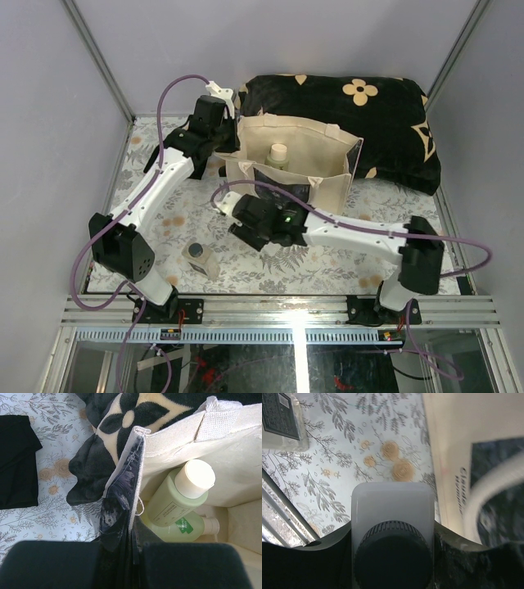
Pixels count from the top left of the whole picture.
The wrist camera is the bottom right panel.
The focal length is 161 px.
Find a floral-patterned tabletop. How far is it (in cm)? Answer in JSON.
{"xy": [344, 462], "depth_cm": 25.4}
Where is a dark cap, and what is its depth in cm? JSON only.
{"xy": [393, 556], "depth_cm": 7.0}
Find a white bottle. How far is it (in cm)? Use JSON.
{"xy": [392, 505], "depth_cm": 9.1}
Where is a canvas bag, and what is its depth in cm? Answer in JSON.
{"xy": [458, 442], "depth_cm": 22.8}
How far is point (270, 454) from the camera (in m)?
0.233
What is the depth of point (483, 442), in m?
0.186
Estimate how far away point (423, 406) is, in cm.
25.6
